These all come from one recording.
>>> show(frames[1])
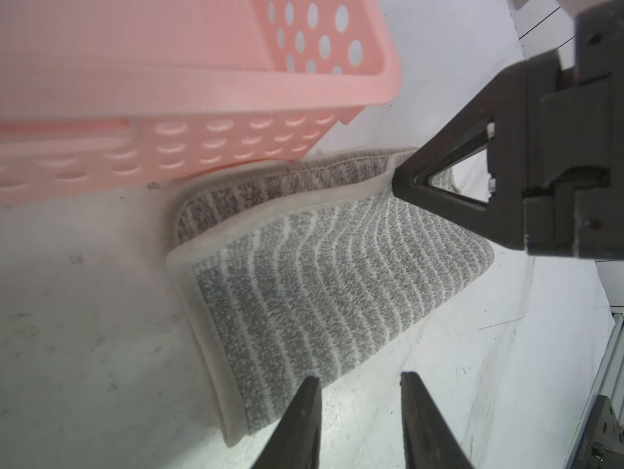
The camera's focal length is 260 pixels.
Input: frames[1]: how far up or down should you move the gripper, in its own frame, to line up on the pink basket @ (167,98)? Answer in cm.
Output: 8.7 centimetres up
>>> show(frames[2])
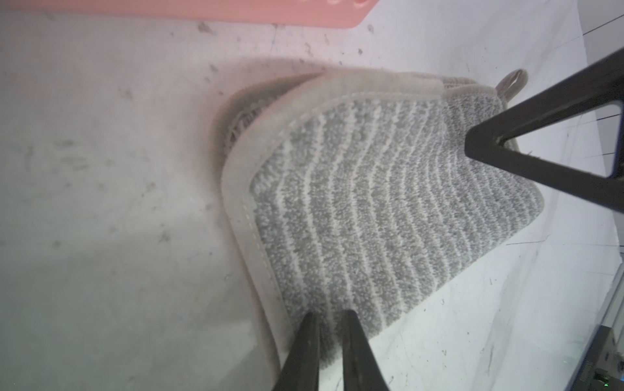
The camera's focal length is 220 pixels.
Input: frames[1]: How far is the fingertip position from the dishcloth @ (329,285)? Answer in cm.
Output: roughly 5.8 centimetres
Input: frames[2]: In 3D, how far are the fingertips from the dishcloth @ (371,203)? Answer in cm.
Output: roughly 5.4 centimetres
